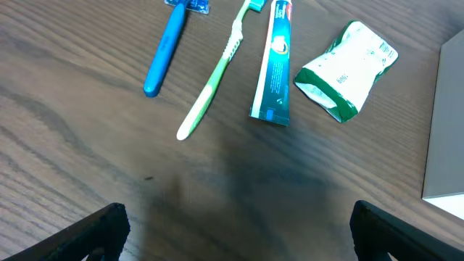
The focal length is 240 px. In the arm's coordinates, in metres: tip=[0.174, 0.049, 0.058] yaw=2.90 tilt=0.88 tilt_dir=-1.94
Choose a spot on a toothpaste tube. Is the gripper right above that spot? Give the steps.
Toothpaste tube: pixel (270, 107)
Spot straight below the gripper: (216, 222)
Error right in the image ≈ 0.039 m
Error up in the image ≈ 0.087 m
Image right, in the arm's axes = (cos(yaw), sin(yaw)) = (cos(2.90), sin(2.90)) = (-0.971, 0.239)
Image up, in the arm's axes = (-sin(yaw), cos(yaw)) = (-0.239, -0.971)
Move = error right × image right + error up × image up = 0.039 × (-0.971, 0.239) + 0.087 × (-0.239, -0.971) = (-0.059, -0.075) m
Goal = tip + move = (0.174, 0.049) + (-0.059, -0.075) = (0.115, -0.026) m
Length of the move = √((-0.059)² + (-0.075)²) = 0.095 m
Lined up (within 0.02 m)? 0.095 ≥ 0.02, so no
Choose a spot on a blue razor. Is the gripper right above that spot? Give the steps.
Blue razor: pixel (156, 73)
Spot straight below the gripper: (216, 222)
Error right in the image ≈ -0.052 m
Error up in the image ≈ 0.110 m
Image right, in the arm's axes = (cos(yaw), sin(yaw)) = (cos(2.90), sin(2.90)) = (-0.971, 0.239)
Image up, in the arm's axes = (-sin(yaw), cos(yaw)) = (-0.239, -0.971)
Move = error right × image right + error up × image up = -0.052 × (-0.971, 0.239) + 0.110 × (-0.239, -0.971) = (0.024, -0.119) m
Goal = tip + move = (0.174, 0.049) + (0.024, -0.119) = (0.198, -0.070) m
Length of the move = √(0.024² + (-0.119)²) = 0.121 m
Lined up (within 0.02 m)? 0.121 ≥ 0.02, so no
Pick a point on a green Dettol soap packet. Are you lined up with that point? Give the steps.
Green Dettol soap packet: pixel (337, 78)
Spot straight below the gripper: (216, 222)
Error right in the image ≈ 0.089 m
Error up in the image ≈ 0.104 m
Image right, in the arm's axes = (cos(yaw), sin(yaw)) = (cos(2.90), sin(2.90)) = (-0.971, 0.239)
Image up, in the arm's axes = (-sin(yaw), cos(yaw)) = (-0.239, -0.971)
Move = error right × image right + error up × image up = 0.089 × (-0.971, 0.239) + 0.104 × (-0.239, -0.971) = (-0.111, -0.080) m
Goal = tip + move = (0.174, 0.049) + (-0.111, -0.080) = (0.063, -0.031) m
Length of the move = √((-0.111)² + (-0.080)²) = 0.137 m
Lined up (within 0.02 m)? 0.137 ≥ 0.02, so no
